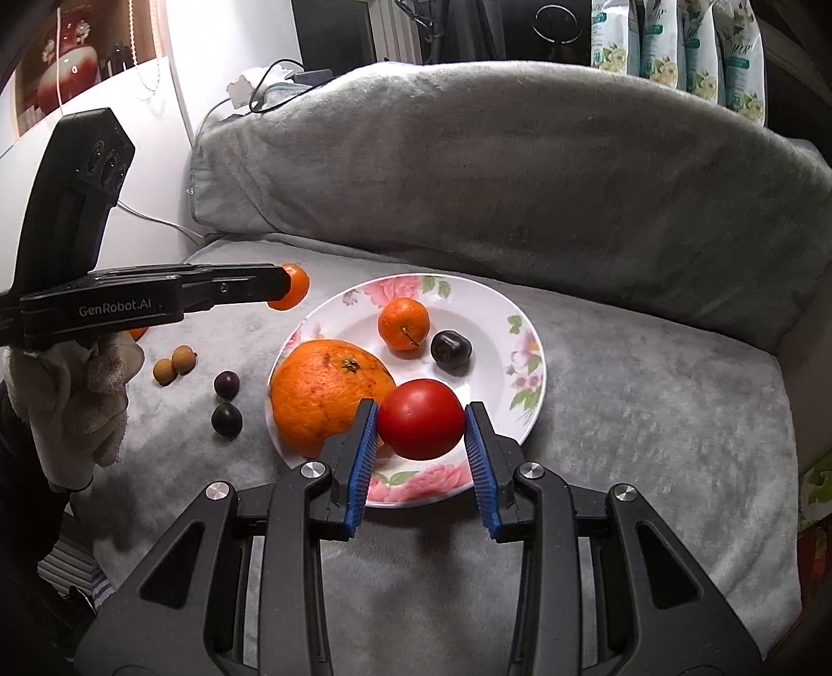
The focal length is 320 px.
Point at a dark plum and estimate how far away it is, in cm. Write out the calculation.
Position in the image: (451, 350)
Endpoints: (432, 339), (469, 363)
Size in pixels = sqrt((469 - 432)^2 + (363 - 339)^2) = 44 px
Actual size: about 2.9 cm
Depth = focal length * actual size / size in pixels = 320 * 2.9 / 44 = 21.1 cm
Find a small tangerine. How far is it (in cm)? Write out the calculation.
Position in the image: (403, 324)
Endpoints: (393, 352), (413, 299)
Size in pixels = sqrt((413 - 393)^2 + (352 - 299)^2) = 57 px
Actual size: about 4.0 cm
Depth = focal length * actual size / size in pixels = 320 * 4.0 / 57 = 22.5 cm
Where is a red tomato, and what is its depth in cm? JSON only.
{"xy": [420, 425], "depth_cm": 10.4}
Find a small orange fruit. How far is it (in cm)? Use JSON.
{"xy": [295, 286], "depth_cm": 16.3}
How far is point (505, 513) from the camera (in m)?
0.066
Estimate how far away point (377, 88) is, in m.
0.218
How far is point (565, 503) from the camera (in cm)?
6.2
